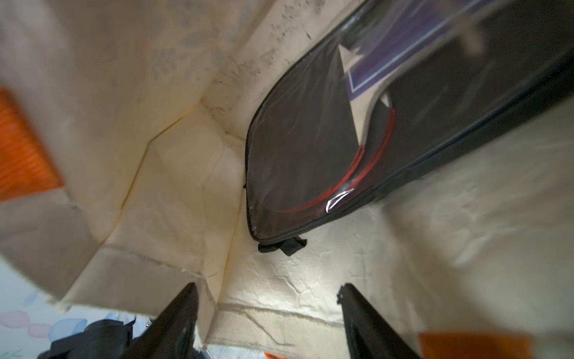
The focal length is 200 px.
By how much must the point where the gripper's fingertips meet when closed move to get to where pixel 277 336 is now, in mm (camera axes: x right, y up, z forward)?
(1, -98, 109)

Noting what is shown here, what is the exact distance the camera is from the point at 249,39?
0.265 m

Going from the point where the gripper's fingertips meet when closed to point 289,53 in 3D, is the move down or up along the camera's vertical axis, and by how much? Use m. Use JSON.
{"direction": "up", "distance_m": 0.209}

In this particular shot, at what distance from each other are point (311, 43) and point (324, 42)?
24 mm

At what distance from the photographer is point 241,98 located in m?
0.328

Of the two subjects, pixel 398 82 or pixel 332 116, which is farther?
pixel 332 116

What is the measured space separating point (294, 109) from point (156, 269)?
21.2 cm

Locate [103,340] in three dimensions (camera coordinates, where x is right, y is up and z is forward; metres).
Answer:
(-0.222, -0.194, 0.260)

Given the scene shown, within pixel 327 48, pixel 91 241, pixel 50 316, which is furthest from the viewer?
pixel 50 316

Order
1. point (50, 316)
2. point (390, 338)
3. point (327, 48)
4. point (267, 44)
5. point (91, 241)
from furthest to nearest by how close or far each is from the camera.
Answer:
point (50, 316)
point (267, 44)
point (327, 48)
point (91, 241)
point (390, 338)

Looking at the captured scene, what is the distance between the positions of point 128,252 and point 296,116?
0.677ft

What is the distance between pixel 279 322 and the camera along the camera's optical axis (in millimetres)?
212

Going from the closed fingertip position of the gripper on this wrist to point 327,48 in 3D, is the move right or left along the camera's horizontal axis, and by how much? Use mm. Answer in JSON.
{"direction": "right", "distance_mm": 59}

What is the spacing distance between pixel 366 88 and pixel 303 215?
11.5 centimetres

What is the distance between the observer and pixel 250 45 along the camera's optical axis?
0.891ft

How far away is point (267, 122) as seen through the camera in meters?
0.306

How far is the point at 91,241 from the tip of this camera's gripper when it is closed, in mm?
132

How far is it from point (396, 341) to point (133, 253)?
169mm

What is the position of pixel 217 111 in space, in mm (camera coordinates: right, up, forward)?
(-97, 106, 340)

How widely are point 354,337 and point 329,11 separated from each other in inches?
11.09

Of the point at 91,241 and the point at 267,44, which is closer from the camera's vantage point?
the point at 91,241

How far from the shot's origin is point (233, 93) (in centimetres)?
32.2

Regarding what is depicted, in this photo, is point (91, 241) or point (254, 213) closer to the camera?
point (91, 241)

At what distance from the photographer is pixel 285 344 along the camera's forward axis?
0.200 meters

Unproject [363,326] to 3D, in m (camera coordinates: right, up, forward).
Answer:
(0.032, -0.049, 0.073)

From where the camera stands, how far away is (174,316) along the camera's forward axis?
7.2cm

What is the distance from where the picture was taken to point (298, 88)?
0.847 ft
